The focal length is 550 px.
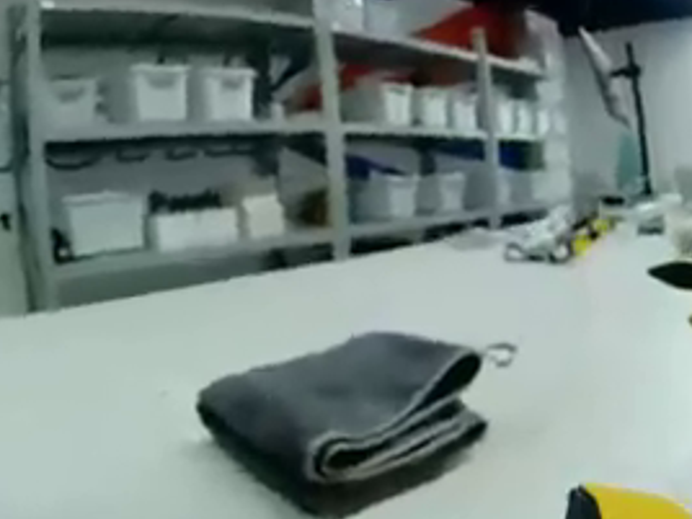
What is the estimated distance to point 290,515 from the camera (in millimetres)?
334

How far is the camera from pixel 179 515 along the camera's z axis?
1.080 feet

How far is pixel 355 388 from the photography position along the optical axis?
413mm

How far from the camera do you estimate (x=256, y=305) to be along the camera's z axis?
968 millimetres

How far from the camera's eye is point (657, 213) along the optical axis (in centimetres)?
152.5

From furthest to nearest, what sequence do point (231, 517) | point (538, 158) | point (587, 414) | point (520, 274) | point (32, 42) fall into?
point (538, 158) > point (32, 42) > point (520, 274) > point (587, 414) > point (231, 517)

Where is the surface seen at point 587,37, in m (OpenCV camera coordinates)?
(1.037, -0.891, 1.986)

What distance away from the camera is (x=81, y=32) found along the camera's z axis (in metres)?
2.248

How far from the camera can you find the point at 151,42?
2676mm

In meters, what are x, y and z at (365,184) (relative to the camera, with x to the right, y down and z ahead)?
(0.126, -0.466, 3.422)

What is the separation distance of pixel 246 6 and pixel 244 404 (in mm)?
3340

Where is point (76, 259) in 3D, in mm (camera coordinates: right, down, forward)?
(-1188, 1, 2219)

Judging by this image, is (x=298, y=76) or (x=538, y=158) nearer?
(x=298, y=76)

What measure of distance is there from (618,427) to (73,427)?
49.6cm

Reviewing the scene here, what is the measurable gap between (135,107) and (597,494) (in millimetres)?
2325

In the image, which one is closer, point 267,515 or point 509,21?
point 267,515

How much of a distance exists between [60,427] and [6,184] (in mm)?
2398

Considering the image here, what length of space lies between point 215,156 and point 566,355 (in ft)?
9.213

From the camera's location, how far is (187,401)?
53.2 centimetres

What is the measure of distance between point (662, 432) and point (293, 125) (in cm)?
250.4

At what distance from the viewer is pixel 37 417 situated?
18.75 inches

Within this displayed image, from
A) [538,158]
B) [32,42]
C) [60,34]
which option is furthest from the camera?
[538,158]

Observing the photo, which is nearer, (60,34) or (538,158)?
(60,34)
